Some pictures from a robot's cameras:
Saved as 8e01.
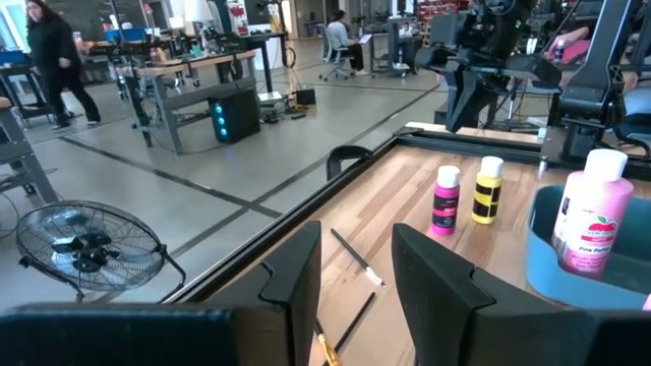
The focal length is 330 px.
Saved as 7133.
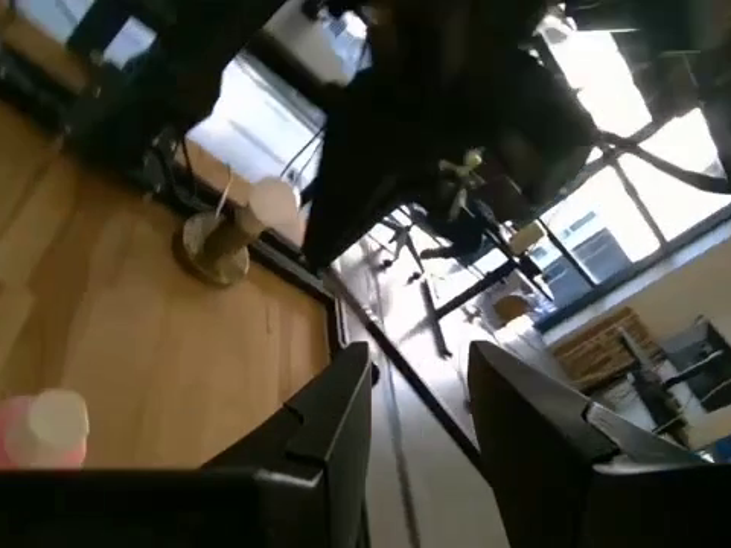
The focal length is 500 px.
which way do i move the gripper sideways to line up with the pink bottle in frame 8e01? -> right
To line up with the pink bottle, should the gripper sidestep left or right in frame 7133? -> left
